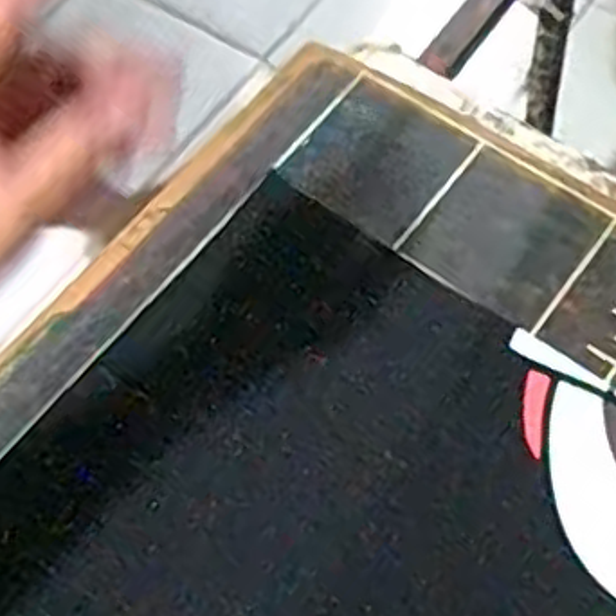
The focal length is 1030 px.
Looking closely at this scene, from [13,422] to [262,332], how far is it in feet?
0.50

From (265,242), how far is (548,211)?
17.9 centimetres

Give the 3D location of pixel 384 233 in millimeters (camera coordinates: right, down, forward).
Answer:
(48, -47, 639)

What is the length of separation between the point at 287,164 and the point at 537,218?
165 mm

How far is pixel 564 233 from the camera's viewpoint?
0.63 meters

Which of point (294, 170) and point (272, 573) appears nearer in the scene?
point (272, 573)

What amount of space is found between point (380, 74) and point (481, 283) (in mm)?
174

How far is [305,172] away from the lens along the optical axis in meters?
0.67

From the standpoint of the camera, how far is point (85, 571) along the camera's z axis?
1.956 feet

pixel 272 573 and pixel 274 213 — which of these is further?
pixel 274 213

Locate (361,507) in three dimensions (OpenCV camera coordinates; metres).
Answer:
(0.031, 0.112, 0.599)

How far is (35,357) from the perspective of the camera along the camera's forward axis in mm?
634

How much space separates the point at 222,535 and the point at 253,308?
134 millimetres

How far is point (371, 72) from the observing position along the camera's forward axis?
2.292ft

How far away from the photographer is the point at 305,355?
0.62 m

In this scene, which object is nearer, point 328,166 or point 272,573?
point 272,573

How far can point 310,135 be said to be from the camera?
684mm

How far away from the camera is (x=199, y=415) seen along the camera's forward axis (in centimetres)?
61.4

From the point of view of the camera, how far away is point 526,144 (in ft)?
2.23

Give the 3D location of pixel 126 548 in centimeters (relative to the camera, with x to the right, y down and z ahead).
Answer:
(-10.0, 13.3, 59.9)

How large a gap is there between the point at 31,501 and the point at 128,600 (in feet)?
0.26
